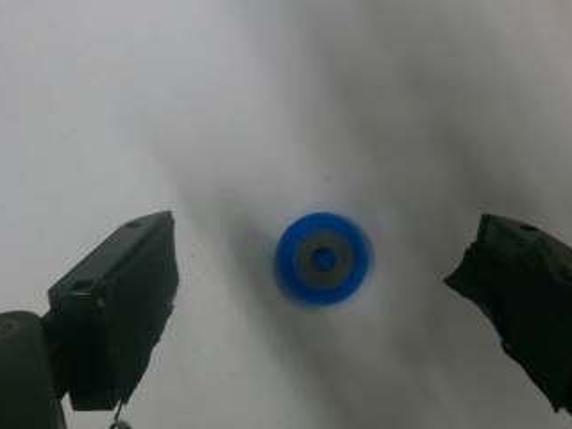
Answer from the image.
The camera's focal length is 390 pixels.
- The point at (x=390, y=386) vs the point at (x=488, y=240), which is nearer the lens?
A. the point at (x=488, y=240) B. the point at (x=390, y=386)
- A
- Need the closer of the point at (x=565, y=385) and the point at (x=156, y=120) to the camera.
A. the point at (x=156, y=120) B. the point at (x=565, y=385)
- B
- Estimate how far from the lens the point at (x=490, y=340) is.
A. 20.9 cm B. 8.3 cm C. 13.2 cm D. 33.3 cm
- C
- Estimate how far the point at (x=490, y=340) lies from the point at (x=288, y=320) in the physical scene.
A. 4.6 cm B. 6.9 cm
- B
- i need the depth for the point at (x=204, y=345)
A. 13.0 cm B. 19.5 cm
- A
- Work out how far the point at (x=288, y=320) is from the camera's viewpoint.
A. 23.5 cm B. 13.0 cm C. 42.5 cm
- B
- how far the point at (x=390, y=386) from the point at (x=488, y=240)
A. 3.4 cm B. 6.9 cm
- B
